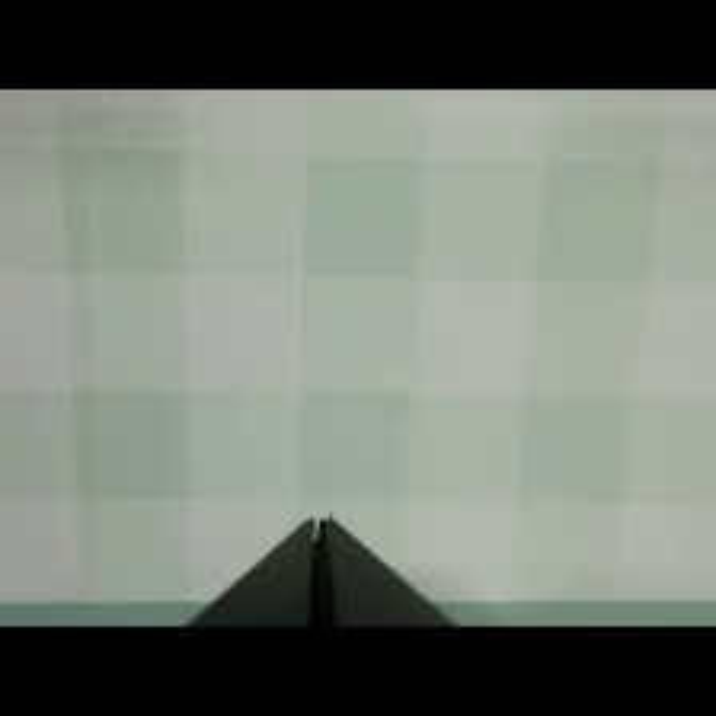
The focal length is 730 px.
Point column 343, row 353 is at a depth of 27 centimeters.
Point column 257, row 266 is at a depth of 26 centimeters.
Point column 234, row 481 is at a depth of 27 centimeters.
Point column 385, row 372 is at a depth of 27 centimeters.
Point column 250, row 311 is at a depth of 26 centimeters.
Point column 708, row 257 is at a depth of 27 centimeters.
